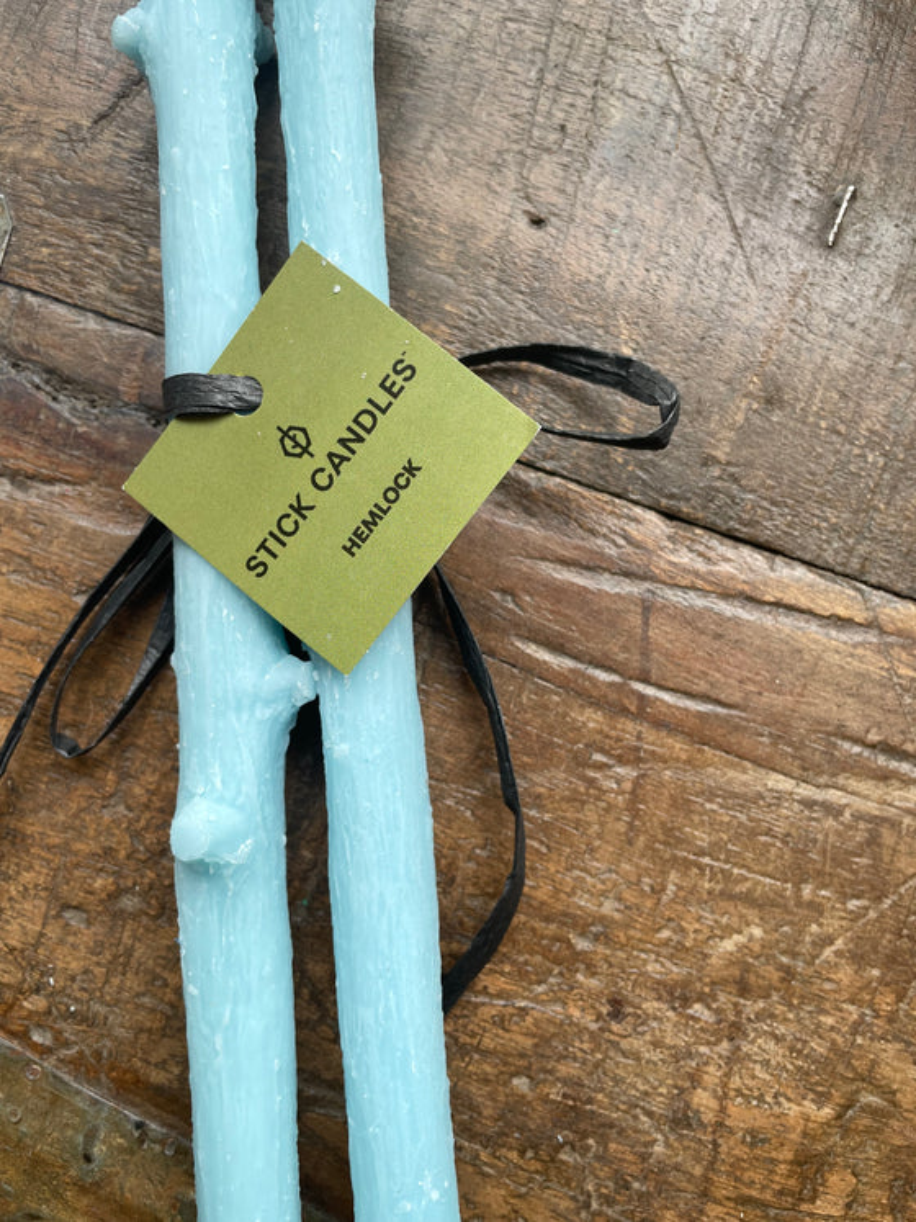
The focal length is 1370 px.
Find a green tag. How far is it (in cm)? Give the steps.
Location: (334, 458)
Edge pixels: (265, 609), (399, 318)
Span in the image = √((399 - 265)² + (609 - 318)²) = 320 px
True span ≈ 5.6 cm
Distance from the camera = focal length · true span / span in the image = 1370 · 5.6 / 320 = 24.0 cm
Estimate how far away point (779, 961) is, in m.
0.263
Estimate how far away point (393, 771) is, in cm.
24.1
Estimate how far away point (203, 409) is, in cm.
23.7
